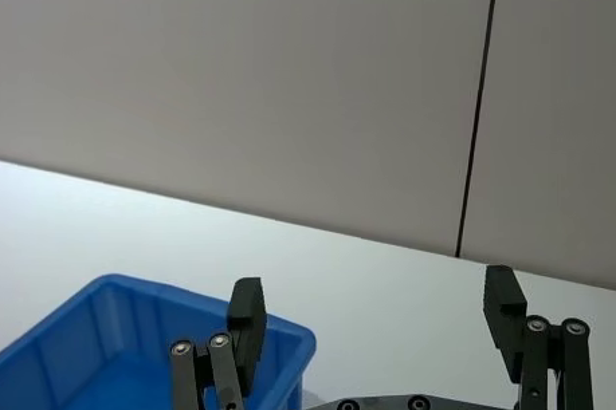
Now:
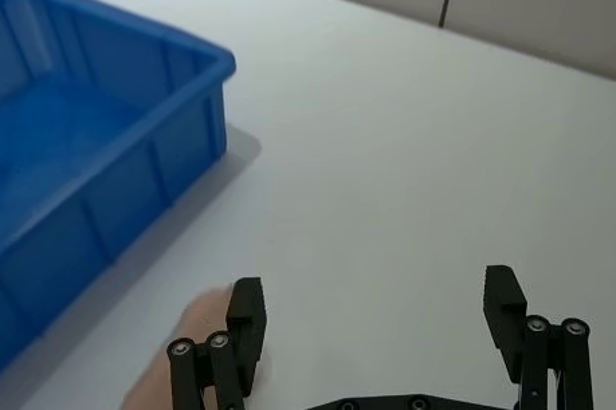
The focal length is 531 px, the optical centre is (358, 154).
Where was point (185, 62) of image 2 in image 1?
[266, 341]
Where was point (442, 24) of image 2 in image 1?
[458, 254]
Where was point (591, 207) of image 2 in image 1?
out of view
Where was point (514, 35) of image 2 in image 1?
[525, 258]
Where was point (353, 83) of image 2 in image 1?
[398, 327]
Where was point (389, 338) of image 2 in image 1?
out of view
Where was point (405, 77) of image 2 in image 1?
[442, 313]
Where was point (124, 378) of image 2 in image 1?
out of view
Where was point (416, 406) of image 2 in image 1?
on the gripper
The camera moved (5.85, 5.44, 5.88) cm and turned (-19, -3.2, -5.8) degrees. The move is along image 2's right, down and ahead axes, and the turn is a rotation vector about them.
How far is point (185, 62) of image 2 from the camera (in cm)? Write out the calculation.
Match in image 1: (266, 341)
Lens distortion: small
With the camera's turn undone = (266, 341) rotated by (19, 3.2, 5.8) degrees = (292, 149)
Disparity in x = 292 - 185 = 107 px
Pixels from centre = 292 - 358 = -66 px
Depth = (focal length · move right - pixels from centre · move ahead) / disparity = (531 · 5.85 - (-66) · 5.88) / 107 = (3106.35 - (-388.08)) / 107 = 3494.43 / 107 = 32.7 cm
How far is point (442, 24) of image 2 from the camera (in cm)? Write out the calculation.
Match in image 1: (458, 254)
Lens distortion: small
With the camera's turn undone = (458, 254) rotated by (19, 3.2, 5.8) degrees = (486, 88)
Disparity in y = 88 - 24 = 64 px
Pixels from centre = 88 - 154 = -66 px
Depth = (focal length · move down - pixels from centre · move ahead) / disparity = (531 · 5.44 - (-66) · 5.88) / 64 = (2888.64 - (-388.08)) / 64 = 3276.72 / 64 = 51.2 cm
